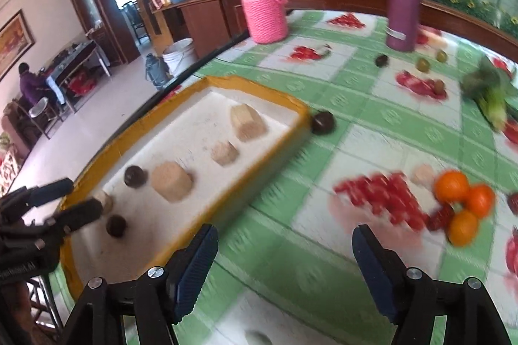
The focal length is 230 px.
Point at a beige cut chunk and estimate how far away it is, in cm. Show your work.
Location: (224, 153)
Opposite edges: (216, 162), (232, 144)
Span in pixels = √((232 − 216)² + (162 − 144)²) = 24 px
Actual span ≈ 2.4 cm
Distance = focal length × actual span ÷ span in pixels = 230 × 2.4 ÷ 24 = 23.0 cm
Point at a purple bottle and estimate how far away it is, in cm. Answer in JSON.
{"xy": [402, 19], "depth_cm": 29.7}
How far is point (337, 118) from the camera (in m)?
0.25
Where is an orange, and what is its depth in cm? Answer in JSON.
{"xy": [451, 186], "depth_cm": 15.4}
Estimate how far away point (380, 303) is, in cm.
6.8
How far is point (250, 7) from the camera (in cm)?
34.1
